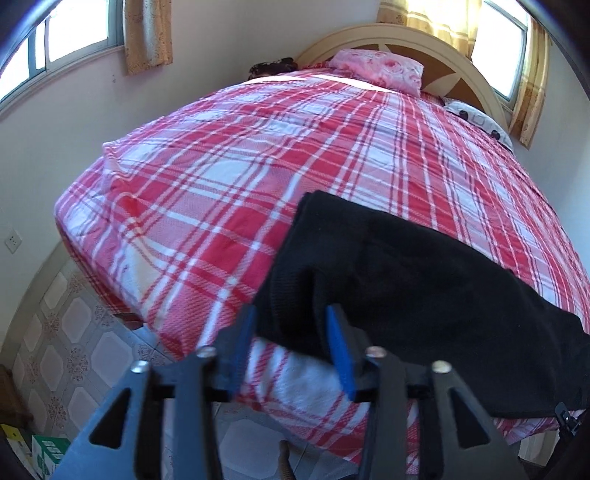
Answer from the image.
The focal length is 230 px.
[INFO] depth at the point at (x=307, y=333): 13.2 cm.
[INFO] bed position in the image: (x=229, y=155)
